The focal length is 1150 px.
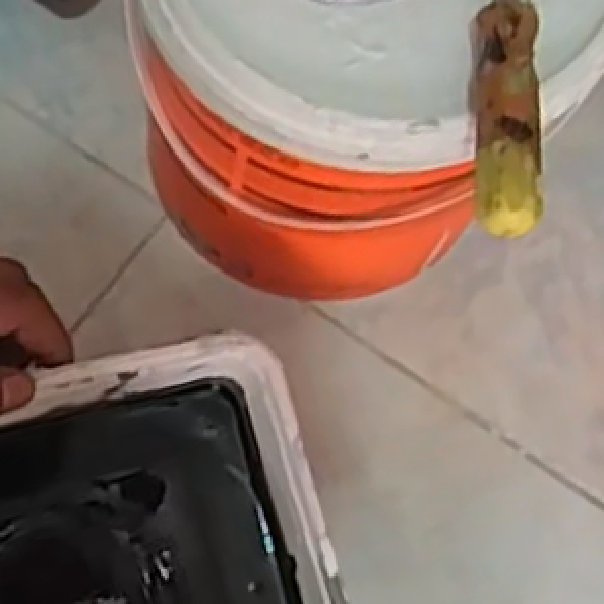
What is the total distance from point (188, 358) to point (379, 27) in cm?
15.0

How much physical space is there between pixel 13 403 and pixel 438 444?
21.5 centimetres

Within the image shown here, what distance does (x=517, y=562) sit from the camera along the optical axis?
21.55 inches

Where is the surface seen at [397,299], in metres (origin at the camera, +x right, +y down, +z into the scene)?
(0.046, -0.001, 0.580)

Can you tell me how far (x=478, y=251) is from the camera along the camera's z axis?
59.4cm

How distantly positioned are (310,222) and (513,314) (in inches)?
6.12

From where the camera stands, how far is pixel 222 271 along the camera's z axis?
0.569 meters

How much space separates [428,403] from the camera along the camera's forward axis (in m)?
0.568

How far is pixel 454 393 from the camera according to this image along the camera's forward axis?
0.571 metres

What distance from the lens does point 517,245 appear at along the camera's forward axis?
23.59 inches

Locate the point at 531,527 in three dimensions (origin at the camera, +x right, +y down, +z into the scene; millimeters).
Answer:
(105, 105, 553)

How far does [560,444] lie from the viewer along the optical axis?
1.865ft

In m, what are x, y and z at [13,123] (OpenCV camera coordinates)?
(-0.152, -0.094, 0.593)

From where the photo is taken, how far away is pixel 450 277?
1.928 ft

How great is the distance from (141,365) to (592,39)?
0.679ft

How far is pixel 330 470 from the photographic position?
0.545 m
